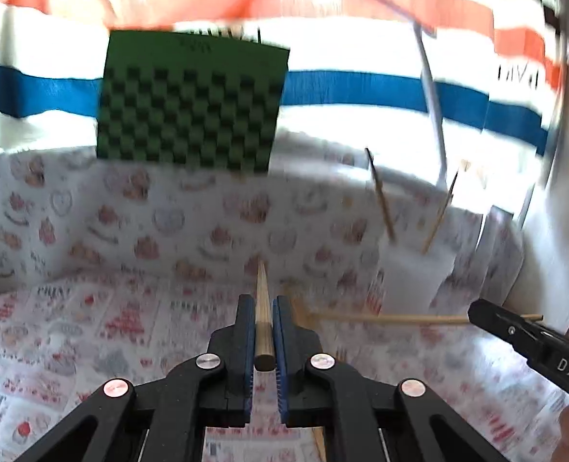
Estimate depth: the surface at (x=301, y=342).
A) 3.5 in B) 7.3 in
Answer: A
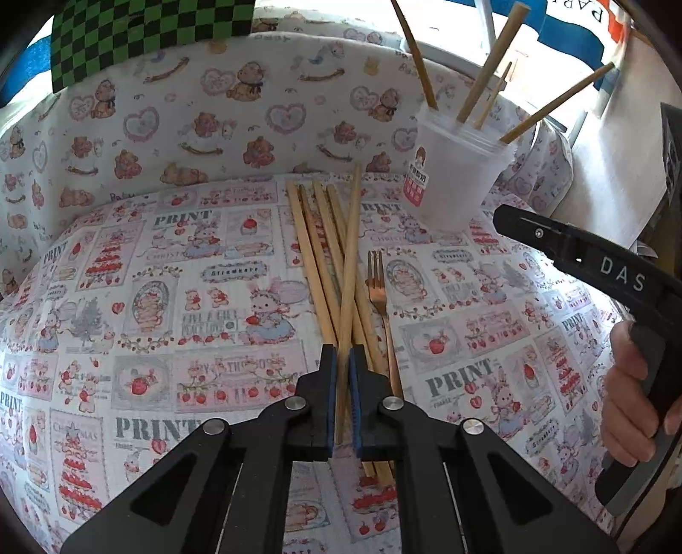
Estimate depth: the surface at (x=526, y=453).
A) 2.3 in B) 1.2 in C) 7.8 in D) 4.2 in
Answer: D
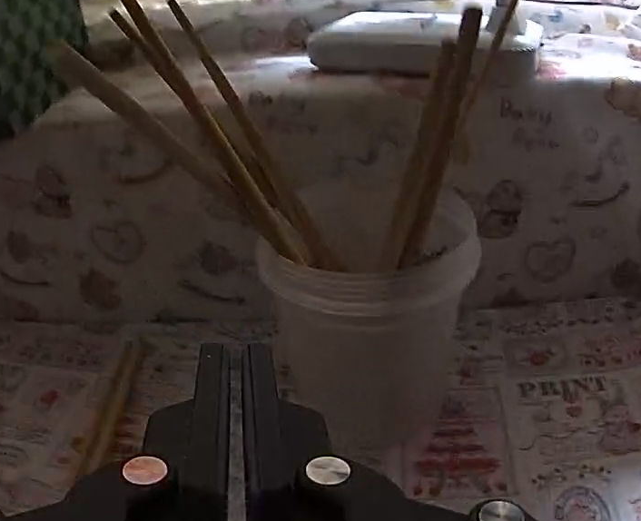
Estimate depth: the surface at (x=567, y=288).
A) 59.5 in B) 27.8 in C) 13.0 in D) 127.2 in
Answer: C
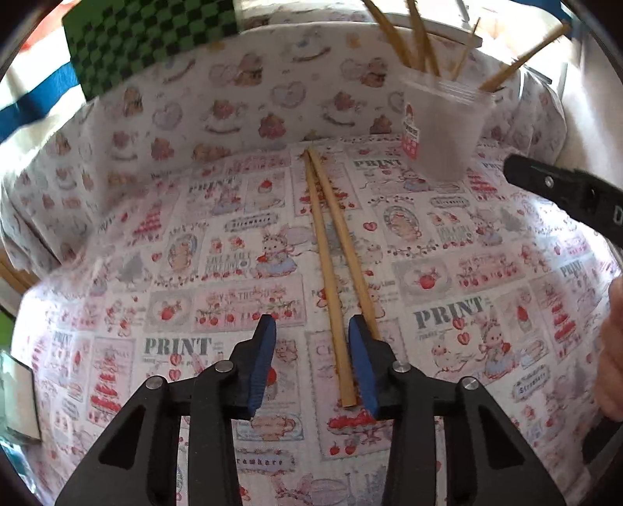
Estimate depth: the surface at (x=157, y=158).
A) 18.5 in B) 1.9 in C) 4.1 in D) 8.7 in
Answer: D
